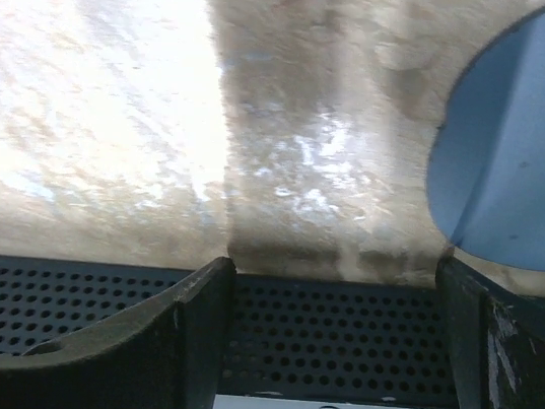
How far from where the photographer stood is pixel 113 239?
0.16m

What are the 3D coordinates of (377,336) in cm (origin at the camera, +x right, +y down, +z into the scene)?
(3.5, 4.4, 14.1)

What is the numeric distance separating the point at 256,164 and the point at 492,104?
0.06 meters

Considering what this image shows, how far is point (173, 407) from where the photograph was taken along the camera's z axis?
0.323ft

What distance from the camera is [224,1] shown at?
9.1 centimetres

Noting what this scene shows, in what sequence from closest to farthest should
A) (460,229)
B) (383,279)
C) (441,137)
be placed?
(441,137) → (460,229) → (383,279)

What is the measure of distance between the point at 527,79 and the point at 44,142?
0.401 ft

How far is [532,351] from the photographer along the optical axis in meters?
0.07

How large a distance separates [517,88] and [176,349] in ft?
0.31

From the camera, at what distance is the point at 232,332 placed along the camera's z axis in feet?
0.48

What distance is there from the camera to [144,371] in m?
0.09

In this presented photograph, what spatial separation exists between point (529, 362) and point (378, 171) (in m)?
0.06

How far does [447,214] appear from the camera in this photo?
0.12 metres

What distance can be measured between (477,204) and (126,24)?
0.317ft

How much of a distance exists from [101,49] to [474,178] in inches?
3.71

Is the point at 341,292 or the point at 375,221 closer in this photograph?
the point at 375,221

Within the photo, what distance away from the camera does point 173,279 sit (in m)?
0.16

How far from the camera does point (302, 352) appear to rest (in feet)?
0.46

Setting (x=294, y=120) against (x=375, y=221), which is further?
(x=375, y=221)

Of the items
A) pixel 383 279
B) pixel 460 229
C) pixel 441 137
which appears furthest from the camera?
pixel 383 279

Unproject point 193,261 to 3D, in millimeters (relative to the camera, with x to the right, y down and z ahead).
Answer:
(-27, 20, 160)

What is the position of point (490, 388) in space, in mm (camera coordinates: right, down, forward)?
(49, 42, 92)
